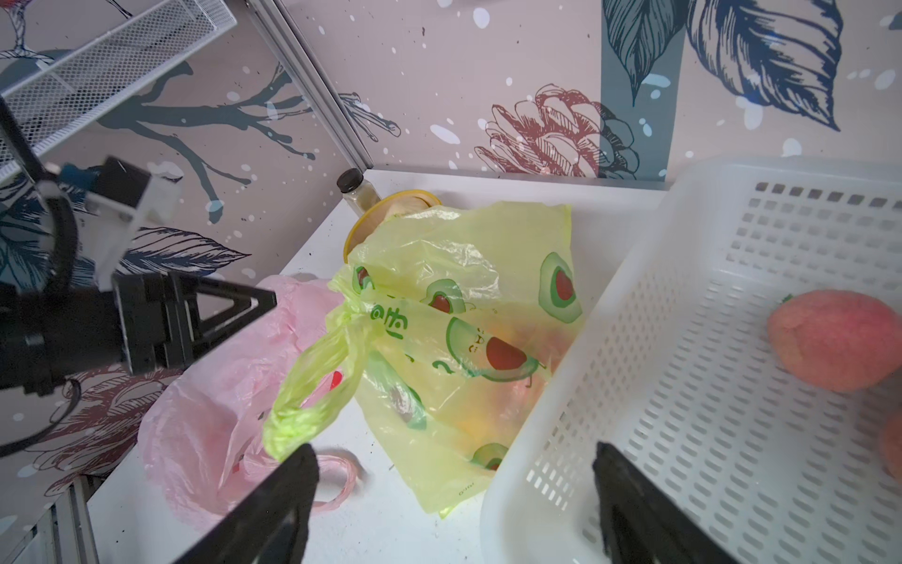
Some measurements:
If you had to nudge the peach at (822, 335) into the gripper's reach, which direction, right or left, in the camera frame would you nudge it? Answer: Left.
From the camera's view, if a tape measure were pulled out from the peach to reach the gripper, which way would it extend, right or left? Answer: Left.
